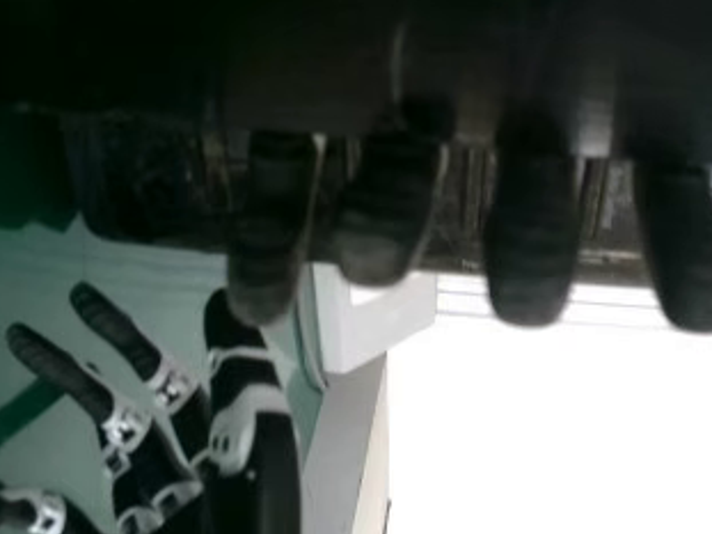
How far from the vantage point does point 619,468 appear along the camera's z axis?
32.66 inches

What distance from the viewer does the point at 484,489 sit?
873 mm

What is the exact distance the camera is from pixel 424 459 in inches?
33.96

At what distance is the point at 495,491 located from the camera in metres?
0.873

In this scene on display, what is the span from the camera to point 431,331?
75.6cm

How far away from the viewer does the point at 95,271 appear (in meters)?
0.314

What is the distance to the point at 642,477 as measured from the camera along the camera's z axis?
835 millimetres

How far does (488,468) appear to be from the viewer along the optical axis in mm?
857

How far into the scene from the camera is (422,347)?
772 millimetres
